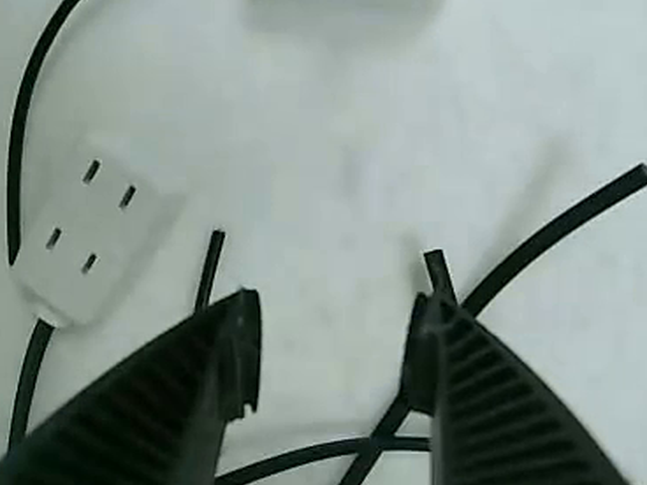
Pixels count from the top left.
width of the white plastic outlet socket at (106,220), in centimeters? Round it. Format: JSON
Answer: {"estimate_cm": 3}
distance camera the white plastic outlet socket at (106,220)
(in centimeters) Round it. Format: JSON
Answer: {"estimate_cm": 21}
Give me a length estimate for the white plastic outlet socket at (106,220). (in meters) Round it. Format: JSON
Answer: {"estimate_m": 0.05}
